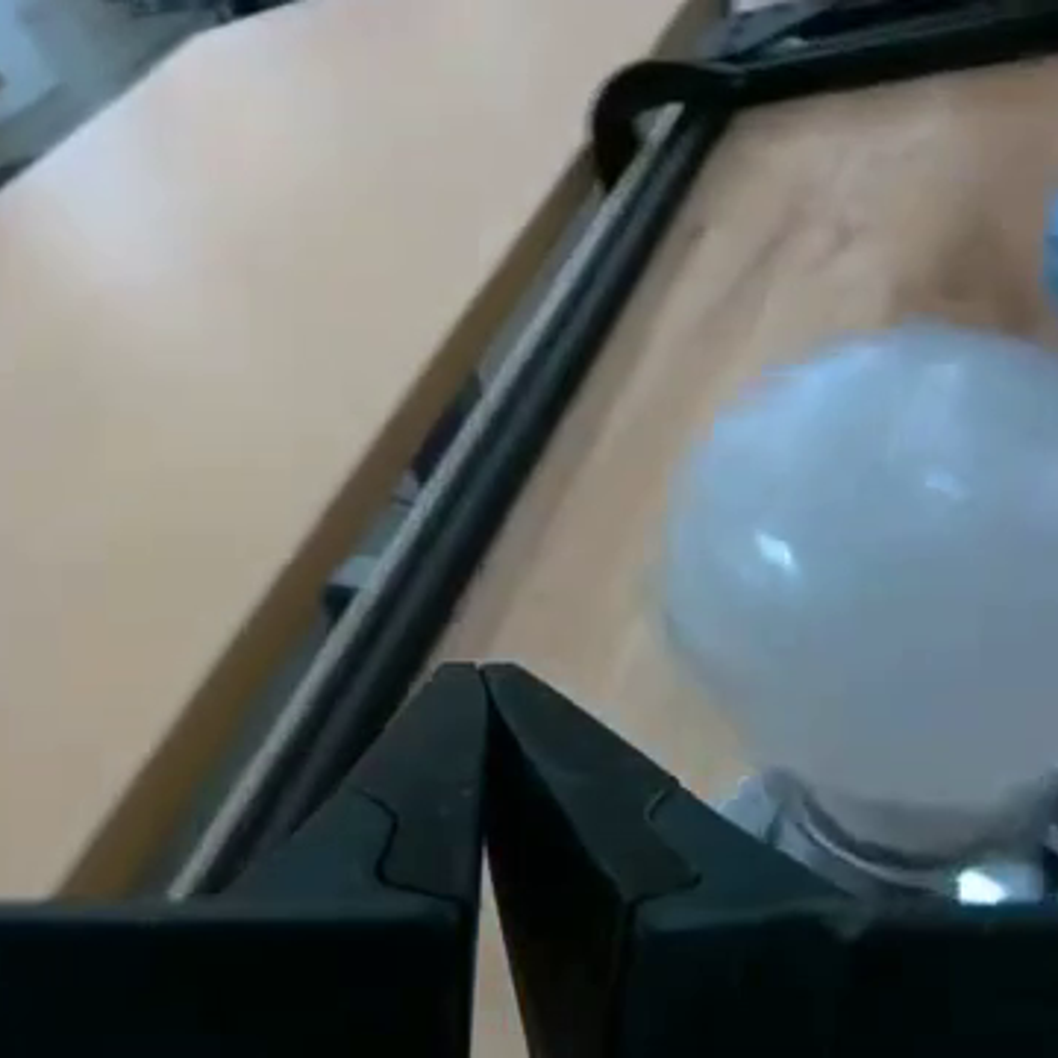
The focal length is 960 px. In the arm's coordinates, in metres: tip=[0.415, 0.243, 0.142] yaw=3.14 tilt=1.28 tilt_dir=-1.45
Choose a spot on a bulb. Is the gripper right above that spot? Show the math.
Bulb: at (930, 589)
Going straight down, the gripper lands: below the picture
Error right in the picture ≈ 0.050 m
Error up in the picture ≈ 0.002 m
Picture right, in the arm's axes = (cos(yaw), sin(yaw)) = (cos(3.14), sin(3.14)) = (-1.000, 0.002)
Picture up, in the arm's axes = (-sin(yaw), cos(yaw)) = (-0.002, -1.000)
Move = error right × picture right + error up × picture up = 0.050 × (-1.000, 0.002) + 0.002 × (-0.002, -1.000) = (-0.050, -0.002) m
New position = tip + move = (0.415, 0.243) + (-0.050, -0.002) = (0.365, 0.241) m
Distance to move = √((-0.050)² + (-0.002)²) = 0.050 m
Lined up (within 0.02 m)? 0.050 ≥ 0.02, so no
